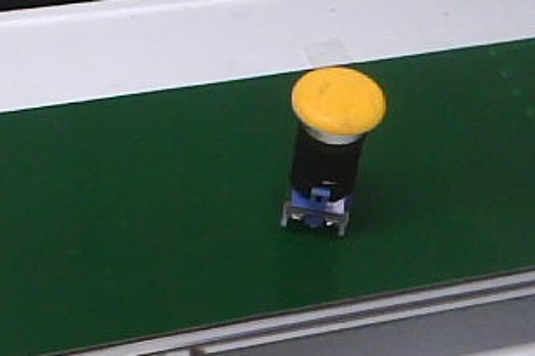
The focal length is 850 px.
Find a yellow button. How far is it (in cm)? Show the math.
Pixel: (336, 99)
Edges: (292, 101), (384, 101)
Apparent size = 384 - 292 = 92 px
True size ~ 3.6 cm
Distance from the camera = focal length * true size / apparent size = 850 * 3.6 / 92 = 33.3 cm
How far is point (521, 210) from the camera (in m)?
0.401
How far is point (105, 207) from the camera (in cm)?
40.0
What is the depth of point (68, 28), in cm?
59.0
